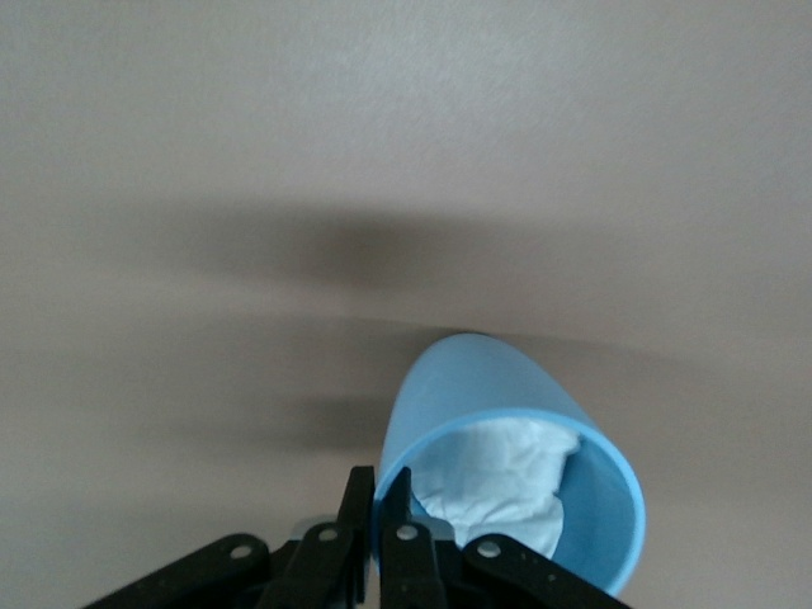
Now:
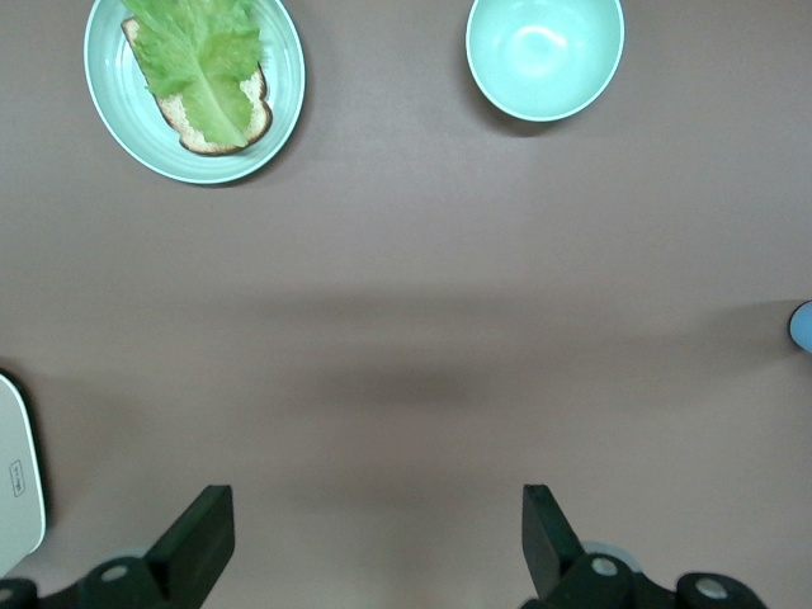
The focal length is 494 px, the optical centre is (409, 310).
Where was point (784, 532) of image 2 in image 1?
out of view
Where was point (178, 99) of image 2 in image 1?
out of view
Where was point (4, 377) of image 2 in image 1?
out of view
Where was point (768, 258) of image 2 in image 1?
out of view
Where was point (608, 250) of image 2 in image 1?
out of view
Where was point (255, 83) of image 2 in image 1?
out of view
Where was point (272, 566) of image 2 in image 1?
out of view
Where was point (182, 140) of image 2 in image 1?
out of view
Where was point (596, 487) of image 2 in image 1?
out of view
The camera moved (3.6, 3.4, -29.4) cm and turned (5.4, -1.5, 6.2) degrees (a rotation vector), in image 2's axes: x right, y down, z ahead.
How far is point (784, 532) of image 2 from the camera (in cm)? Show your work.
In image 1: out of view, so can't triangulate
Depth by eye: about 58.4 cm
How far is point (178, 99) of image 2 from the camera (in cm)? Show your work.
In image 1: out of view, so can't triangulate
Depth by eye: about 44.9 cm
